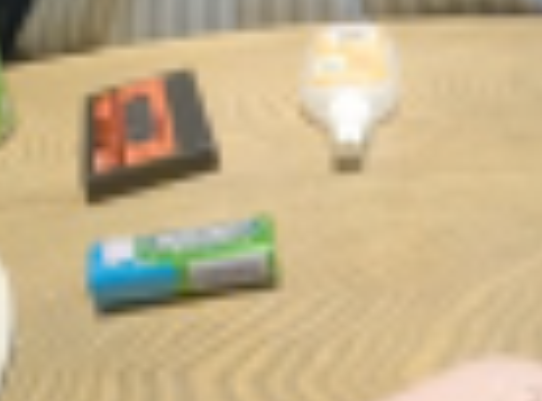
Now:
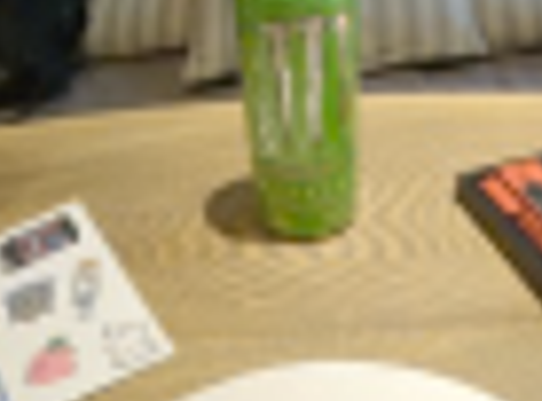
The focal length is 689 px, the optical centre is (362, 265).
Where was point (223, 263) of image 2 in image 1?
out of view
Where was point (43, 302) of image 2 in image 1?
out of view
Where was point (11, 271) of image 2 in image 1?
out of view
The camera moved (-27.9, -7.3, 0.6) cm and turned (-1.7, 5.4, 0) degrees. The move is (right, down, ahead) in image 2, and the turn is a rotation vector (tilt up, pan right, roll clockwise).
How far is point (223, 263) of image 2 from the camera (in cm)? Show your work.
Match in image 1: out of view, so can't triangulate
Estimated depth ≈ 36.6 cm
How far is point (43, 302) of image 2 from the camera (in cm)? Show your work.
Match in image 1: out of view, so can't triangulate
Estimated depth ≈ 34.5 cm
